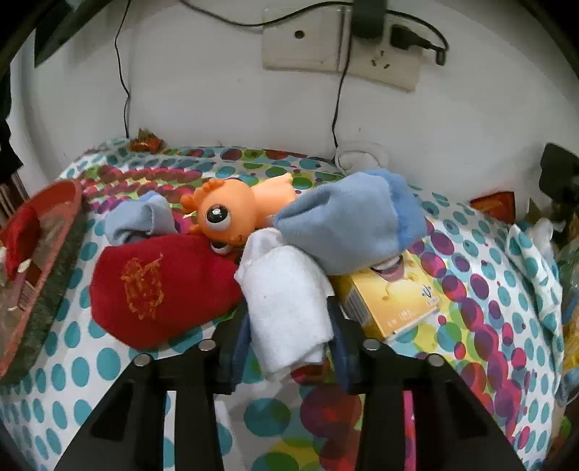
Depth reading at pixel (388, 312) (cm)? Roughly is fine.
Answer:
11 cm from the camera.
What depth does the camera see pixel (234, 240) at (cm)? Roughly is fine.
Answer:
The camera is 14 cm from pixel (234, 240).
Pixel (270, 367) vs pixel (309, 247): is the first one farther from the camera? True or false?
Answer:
False
